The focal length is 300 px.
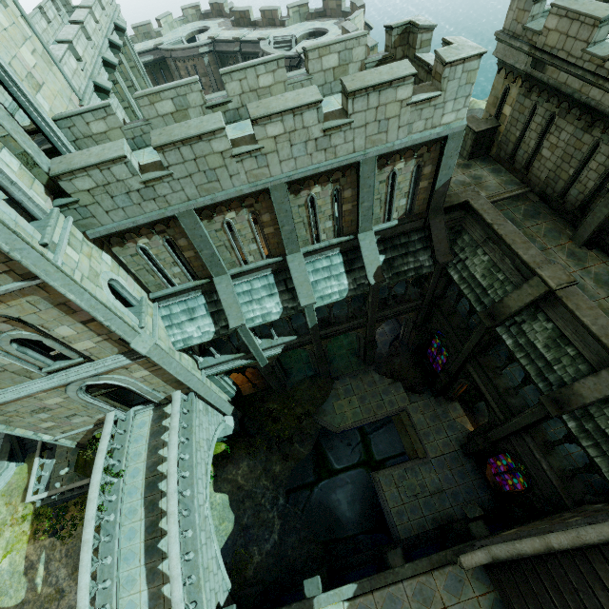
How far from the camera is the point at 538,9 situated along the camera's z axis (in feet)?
37.9

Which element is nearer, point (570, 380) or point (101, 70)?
point (570, 380)

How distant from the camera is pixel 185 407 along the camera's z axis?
47.8ft

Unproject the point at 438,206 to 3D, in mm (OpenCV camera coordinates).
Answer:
(5694, -4154, 12969)

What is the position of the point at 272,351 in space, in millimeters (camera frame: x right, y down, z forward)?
(-1750, 2586, 16719)

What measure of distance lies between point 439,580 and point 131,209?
15853 mm

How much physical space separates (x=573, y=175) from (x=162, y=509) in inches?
828

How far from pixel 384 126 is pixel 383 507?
726 inches

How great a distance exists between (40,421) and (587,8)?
84.3 ft

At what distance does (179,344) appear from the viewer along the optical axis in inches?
547

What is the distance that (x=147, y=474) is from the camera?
1306 centimetres

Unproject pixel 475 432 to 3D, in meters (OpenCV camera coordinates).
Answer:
(9.40, 7.05, 16.77)

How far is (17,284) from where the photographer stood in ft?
25.4

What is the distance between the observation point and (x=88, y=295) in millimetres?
8898

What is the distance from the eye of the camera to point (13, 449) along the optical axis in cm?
2017

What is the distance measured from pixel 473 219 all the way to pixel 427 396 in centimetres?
1149

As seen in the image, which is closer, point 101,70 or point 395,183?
point 395,183

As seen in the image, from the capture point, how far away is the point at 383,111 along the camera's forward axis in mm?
9195

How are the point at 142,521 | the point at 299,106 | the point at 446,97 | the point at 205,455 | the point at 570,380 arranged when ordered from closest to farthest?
the point at 299,106 < the point at 446,97 < the point at 570,380 < the point at 142,521 < the point at 205,455

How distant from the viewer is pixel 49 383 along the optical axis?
11.3 m

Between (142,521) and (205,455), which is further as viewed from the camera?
(205,455)

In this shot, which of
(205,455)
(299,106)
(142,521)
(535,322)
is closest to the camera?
(299,106)

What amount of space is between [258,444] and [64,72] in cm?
2028
